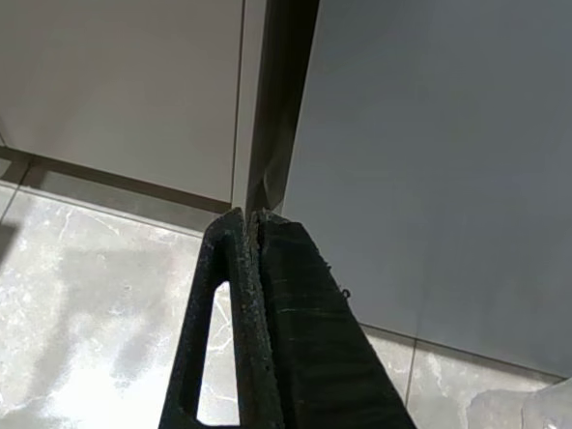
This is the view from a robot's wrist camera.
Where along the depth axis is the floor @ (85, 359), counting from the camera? 76.3 centimeters
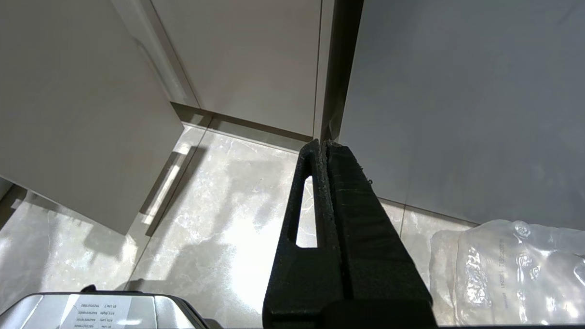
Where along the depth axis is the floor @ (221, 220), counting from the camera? 80.1 centimeters
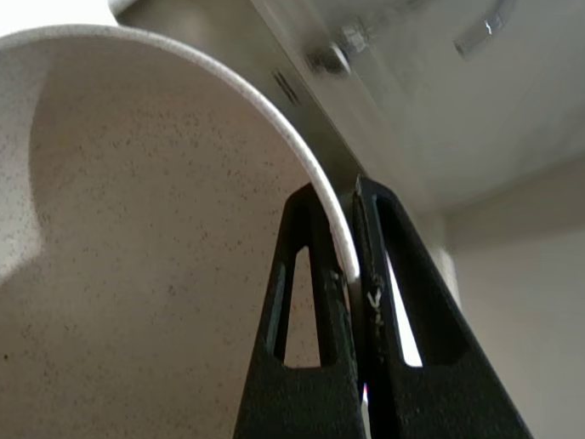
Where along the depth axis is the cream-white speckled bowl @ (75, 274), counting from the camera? 18.3 centimeters
